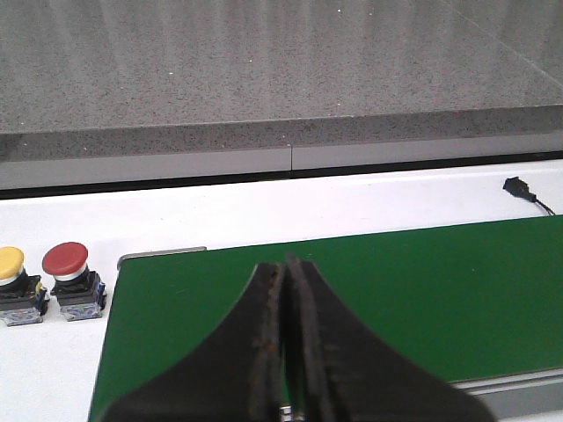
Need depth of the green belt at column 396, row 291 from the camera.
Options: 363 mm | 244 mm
363 mm
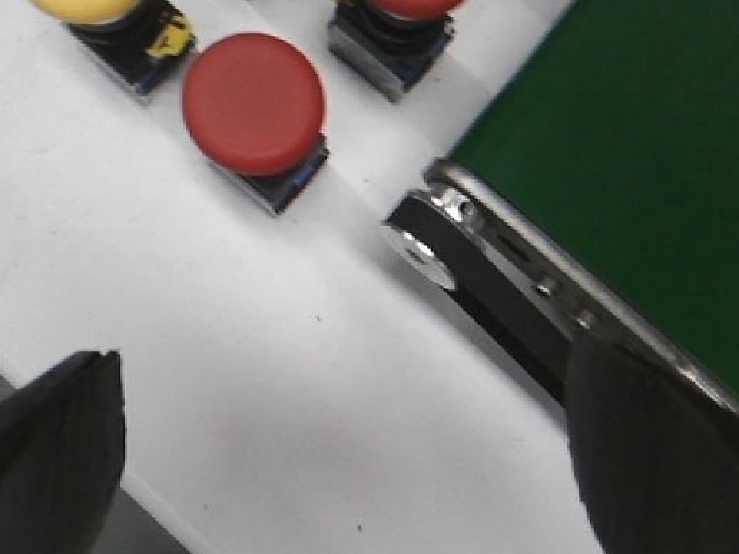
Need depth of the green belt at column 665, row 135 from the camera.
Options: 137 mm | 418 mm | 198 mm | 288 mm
198 mm
